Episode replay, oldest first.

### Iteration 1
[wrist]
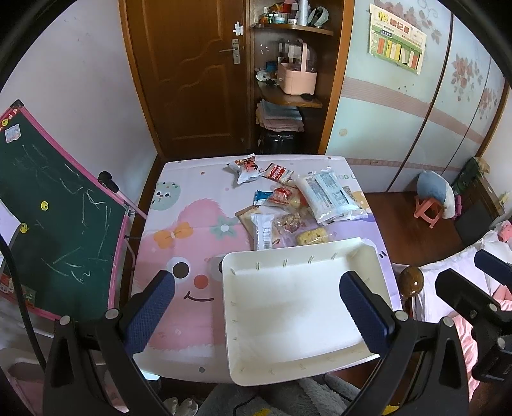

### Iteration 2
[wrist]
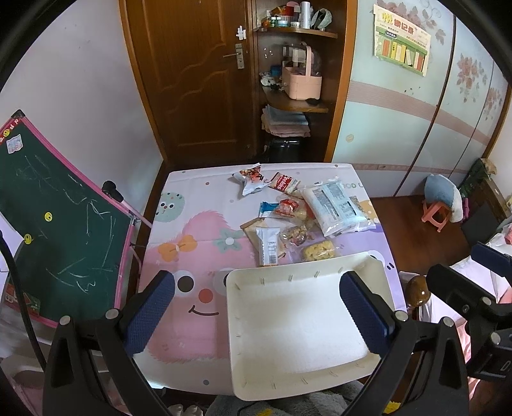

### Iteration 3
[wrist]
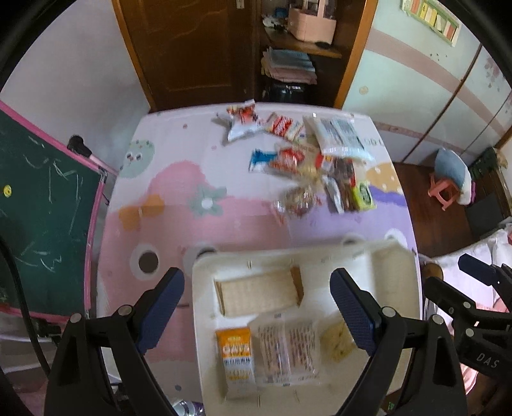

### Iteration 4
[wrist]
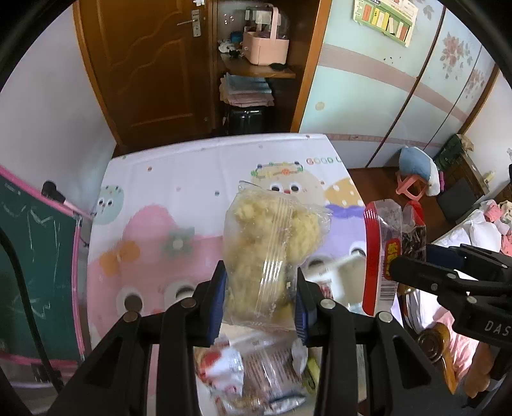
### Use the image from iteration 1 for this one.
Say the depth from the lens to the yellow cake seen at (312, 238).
44.0 cm from the camera.

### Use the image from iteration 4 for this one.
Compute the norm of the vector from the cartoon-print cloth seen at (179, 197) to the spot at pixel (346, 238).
About 36.6 cm, straight-line.

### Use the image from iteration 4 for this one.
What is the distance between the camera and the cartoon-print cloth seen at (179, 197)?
The depth is 40.1 cm.

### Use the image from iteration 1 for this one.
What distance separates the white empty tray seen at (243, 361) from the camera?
Roughly 30.9 cm from the viewpoint.

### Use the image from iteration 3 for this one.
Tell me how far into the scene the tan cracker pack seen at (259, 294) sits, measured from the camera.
It's roughly 27.3 cm from the lens.

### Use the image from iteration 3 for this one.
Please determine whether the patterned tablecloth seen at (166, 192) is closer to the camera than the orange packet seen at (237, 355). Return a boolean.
False

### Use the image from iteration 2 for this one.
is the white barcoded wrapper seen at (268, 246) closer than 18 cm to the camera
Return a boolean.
False

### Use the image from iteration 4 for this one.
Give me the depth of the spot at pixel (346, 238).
Estimated at 38.3 cm.

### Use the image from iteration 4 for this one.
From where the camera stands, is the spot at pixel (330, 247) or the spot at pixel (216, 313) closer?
The spot at pixel (216, 313) is the nearer one.

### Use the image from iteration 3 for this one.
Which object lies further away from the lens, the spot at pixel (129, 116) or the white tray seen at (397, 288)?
The spot at pixel (129, 116) is further.

